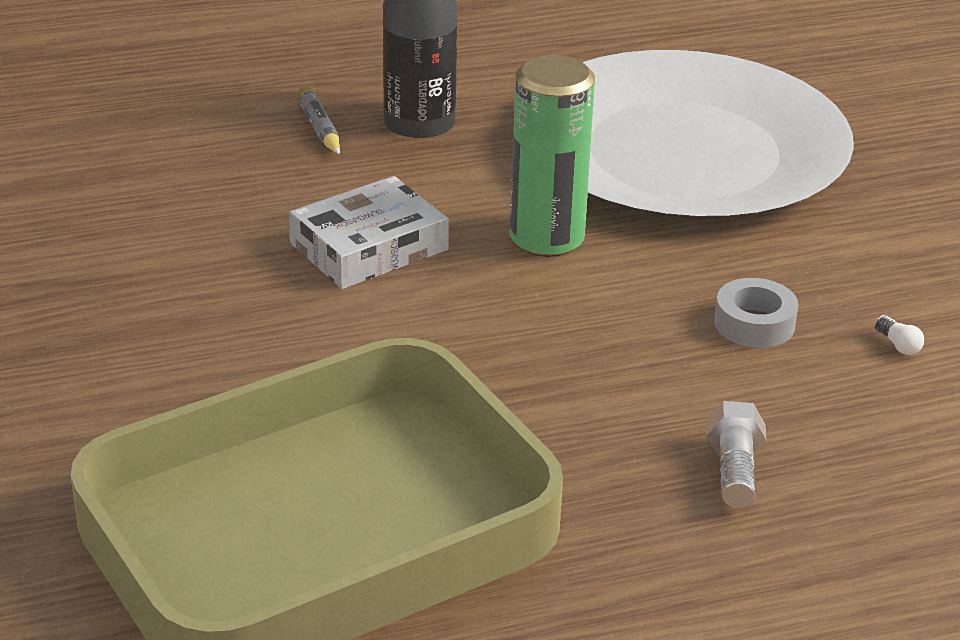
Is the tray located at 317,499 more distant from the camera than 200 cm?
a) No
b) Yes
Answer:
a) No
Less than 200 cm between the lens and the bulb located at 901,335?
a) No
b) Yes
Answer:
b) Yes
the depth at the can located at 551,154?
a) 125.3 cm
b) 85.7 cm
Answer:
a) 125.3 cm
